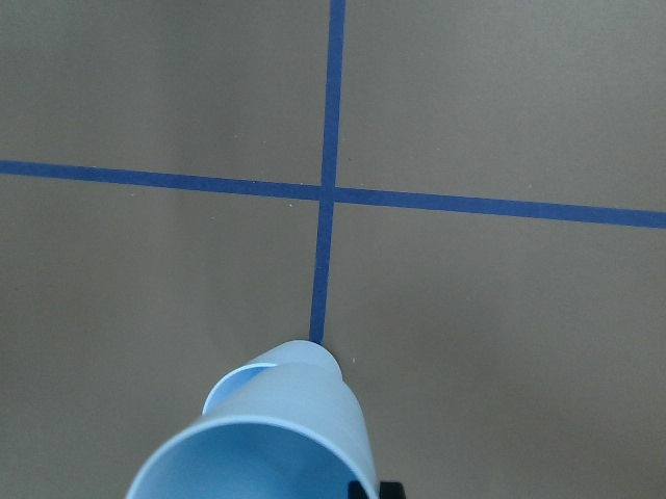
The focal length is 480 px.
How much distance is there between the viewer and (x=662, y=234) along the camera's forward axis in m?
0.29

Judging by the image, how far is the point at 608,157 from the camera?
29.3 cm

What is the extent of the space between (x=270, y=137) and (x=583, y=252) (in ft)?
0.70

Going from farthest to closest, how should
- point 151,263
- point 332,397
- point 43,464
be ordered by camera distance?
point 43,464
point 151,263
point 332,397

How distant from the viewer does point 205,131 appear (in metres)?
0.33

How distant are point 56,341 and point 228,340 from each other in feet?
0.45

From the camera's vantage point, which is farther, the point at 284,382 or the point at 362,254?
the point at 362,254

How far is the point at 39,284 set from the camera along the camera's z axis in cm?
36.0

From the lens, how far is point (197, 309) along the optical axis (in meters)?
0.34

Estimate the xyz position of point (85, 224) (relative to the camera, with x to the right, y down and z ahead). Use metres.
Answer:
(-0.180, -0.017, 0.350)

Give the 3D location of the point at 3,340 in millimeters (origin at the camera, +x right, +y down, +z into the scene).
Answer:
(-254, 72, 368)

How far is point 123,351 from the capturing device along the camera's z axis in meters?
0.35

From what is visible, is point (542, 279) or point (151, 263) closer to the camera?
point (542, 279)

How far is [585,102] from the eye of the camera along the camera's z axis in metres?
0.29

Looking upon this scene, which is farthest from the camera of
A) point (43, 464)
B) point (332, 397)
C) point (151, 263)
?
point (43, 464)

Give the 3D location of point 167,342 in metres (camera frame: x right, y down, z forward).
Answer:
(-0.120, 0.069, 0.347)

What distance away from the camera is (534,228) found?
303mm

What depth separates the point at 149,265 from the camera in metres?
0.34

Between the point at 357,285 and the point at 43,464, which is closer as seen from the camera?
the point at 357,285

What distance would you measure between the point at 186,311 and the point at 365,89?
197mm

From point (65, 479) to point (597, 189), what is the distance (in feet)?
1.43

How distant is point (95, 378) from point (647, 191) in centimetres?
39.8

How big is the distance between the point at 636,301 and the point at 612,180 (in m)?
0.08
